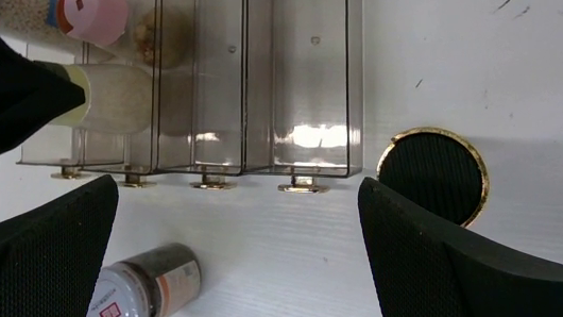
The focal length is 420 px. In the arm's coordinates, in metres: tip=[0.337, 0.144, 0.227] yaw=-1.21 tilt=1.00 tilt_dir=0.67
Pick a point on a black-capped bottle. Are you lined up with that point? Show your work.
Black-capped bottle: pixel (431, 177)
Going straight down, the gripper lands at: (356, 168)
Error right in the picture ≈ 0.063 m
Error up in the picture ≈ 0.003 m
Picture right, in the arm's axes = (cos(yaw), sin(yaw)) = (cos(-1.21), sin(-1.21)) = (0.353, -0.936)
Picture up, in the arm's axes = (-sin(yaw), cos(yaw)) = (0.936, 0.353)
Move = error right * picture right + error up * picture up = 0.063 * (0.353, -0.936) + 0.003 * (0.936, 0.353) = (0.025, -0.058) m
Goal = tip + move = (0.337, 0.144) + (0.025, -0.058) = (0.362, 0.086) m
Length of the move = sqrt(0.025^2 + (-0.058)^2) = 0.063 m
Lined up (within 0.02 m)? 0.063 >= 0.02, so no
